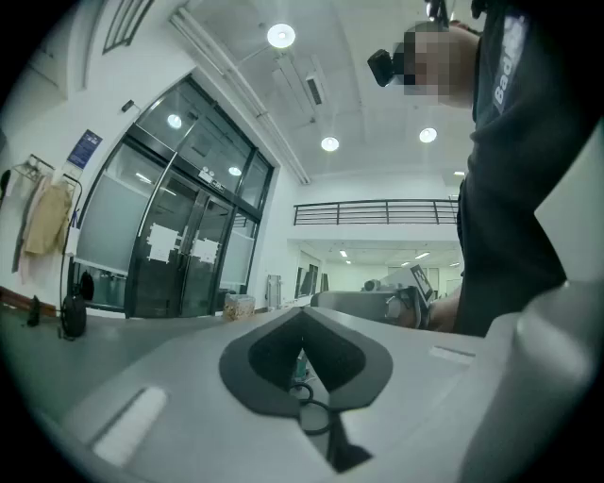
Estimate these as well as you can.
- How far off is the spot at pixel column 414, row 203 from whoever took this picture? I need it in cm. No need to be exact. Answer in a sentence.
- The spot at pixel column 414, row 203 lies at roughly 320 cm from the camera.
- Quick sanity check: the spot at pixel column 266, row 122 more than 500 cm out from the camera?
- No
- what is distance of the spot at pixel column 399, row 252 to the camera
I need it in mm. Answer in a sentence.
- The distance between the lens and the spot at pixel column 399, row 252 is 3938 mm.
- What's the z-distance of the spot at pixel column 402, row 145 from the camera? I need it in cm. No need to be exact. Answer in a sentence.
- The distance from the camera to the spot at pixel column 402, row 145 is 326 cm.
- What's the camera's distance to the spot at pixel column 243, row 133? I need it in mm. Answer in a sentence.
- Along the camera's viewing axis, the spot at pixel column 243, row 133 is 3303 mm out.
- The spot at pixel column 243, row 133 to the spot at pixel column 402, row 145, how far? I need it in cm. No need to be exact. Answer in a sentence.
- Measured in 3D, the distance from the spot at pixel column 243, row 133 to the spot at pixel column 402, row 145 is 463 cm.
